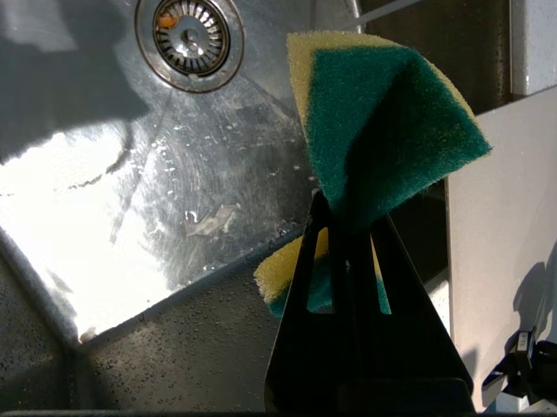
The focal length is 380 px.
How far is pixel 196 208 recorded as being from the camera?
1.465 feet

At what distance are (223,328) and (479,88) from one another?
0.380 m

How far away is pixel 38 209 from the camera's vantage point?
1.205 ft

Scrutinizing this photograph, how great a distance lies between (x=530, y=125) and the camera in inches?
15.14

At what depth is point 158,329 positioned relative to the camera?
415 mm

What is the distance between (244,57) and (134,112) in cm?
14.1

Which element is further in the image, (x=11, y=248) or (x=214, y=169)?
(x=214, y=169)

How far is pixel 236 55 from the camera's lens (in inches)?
17.40

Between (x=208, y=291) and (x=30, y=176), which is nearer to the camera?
(x=30, y=176)

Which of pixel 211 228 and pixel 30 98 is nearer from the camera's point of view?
pixel 30 98

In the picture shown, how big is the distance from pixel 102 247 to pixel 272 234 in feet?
0.655

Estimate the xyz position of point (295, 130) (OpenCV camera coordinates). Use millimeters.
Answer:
(23, -102, 500)

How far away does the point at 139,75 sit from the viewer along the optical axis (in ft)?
1.299

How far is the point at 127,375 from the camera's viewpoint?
364mm

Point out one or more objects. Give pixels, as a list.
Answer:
- sponge (380, 115)

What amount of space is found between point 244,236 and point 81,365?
216 mm

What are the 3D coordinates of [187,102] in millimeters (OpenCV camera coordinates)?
(-98, -115, 423)

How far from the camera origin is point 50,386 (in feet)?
1.020
